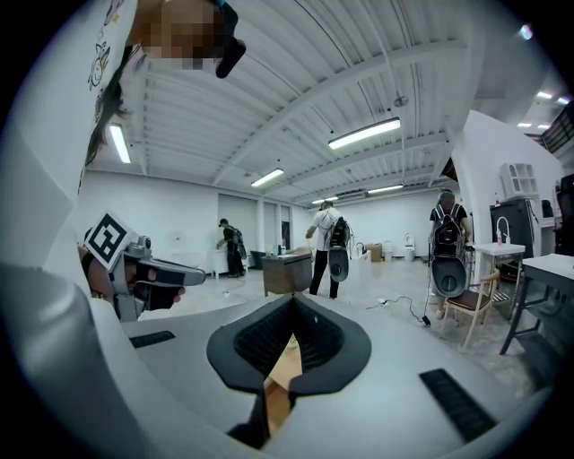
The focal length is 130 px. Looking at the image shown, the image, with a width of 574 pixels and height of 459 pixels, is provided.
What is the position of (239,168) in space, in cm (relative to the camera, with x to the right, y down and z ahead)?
(-143.6, -161.0, 322.4)

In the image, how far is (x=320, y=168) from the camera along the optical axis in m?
3.431

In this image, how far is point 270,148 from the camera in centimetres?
261.5

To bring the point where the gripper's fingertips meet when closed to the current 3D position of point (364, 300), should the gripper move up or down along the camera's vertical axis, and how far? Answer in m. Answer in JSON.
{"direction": "down", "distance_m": 1.097}

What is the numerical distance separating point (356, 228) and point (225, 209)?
5299 millimetres

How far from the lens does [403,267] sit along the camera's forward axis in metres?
3.376

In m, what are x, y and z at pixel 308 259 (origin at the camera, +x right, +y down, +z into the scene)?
(0.259, 0.550, 2.427)

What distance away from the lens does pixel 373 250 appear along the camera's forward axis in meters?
4.714

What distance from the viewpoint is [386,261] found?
4.508 m

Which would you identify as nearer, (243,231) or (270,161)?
(270,161)

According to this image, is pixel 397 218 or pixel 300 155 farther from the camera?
pixel 397 218

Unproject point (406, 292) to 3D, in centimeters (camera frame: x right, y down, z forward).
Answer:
(197.3, 110.9, 183.1)

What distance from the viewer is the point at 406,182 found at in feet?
13.038

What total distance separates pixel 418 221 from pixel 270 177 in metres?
5.413

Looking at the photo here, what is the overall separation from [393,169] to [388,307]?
379.3 cm

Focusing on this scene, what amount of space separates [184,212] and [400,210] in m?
7.427

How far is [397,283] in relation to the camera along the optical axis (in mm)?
2309

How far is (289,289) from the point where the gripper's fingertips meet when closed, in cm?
203.8

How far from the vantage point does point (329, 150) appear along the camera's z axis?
8.885 ft

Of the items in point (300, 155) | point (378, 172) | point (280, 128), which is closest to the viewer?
point (280, 128)

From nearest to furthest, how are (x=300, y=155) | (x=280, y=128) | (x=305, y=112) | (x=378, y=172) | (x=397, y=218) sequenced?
(x=305, y=112) → (x=280, y=128) → (x=300, y=155) → (x=378, y=172) → (x=397, y=218)

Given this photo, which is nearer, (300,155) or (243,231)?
(300,155)

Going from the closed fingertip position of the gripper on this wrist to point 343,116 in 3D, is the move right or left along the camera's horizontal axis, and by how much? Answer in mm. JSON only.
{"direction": "right", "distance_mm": 794}

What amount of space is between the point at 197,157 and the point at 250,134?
1.454 meters

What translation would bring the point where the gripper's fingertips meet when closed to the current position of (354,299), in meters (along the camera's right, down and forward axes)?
(1.000, 1.101, 1.856)

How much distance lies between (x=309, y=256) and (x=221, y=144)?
2879 mm

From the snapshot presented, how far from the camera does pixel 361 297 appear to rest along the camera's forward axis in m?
2.033
